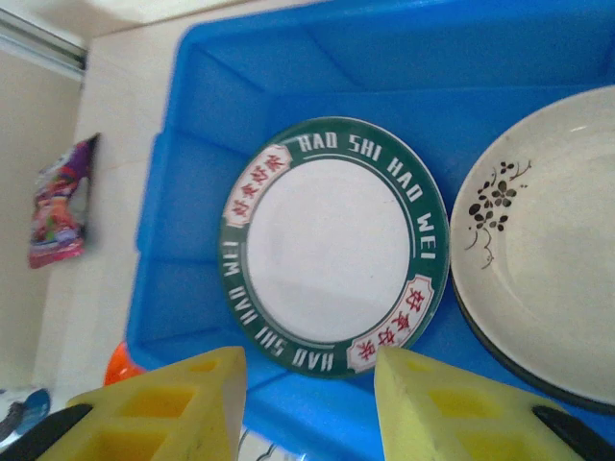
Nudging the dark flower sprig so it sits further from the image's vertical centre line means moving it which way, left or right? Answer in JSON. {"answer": "right"}
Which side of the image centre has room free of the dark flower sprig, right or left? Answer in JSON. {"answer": "left"}
